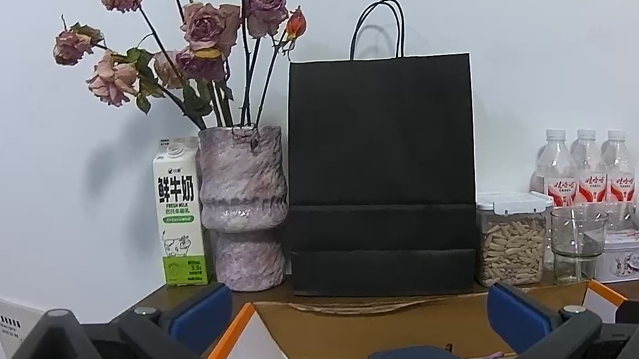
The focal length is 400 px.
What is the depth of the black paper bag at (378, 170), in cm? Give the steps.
Real size ~ 32.8 cm
Edge pixels: (375, 60), (383, 293)
Size in the image = sqrt((383 - 375)**2 + (293 - 60)**2) = 233 px
Depth = focal length * real size / size in the image = 400 * 32.8 / 233 = 56.3 cm
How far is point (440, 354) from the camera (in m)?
0.257
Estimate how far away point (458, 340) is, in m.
0.351
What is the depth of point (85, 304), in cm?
73.9
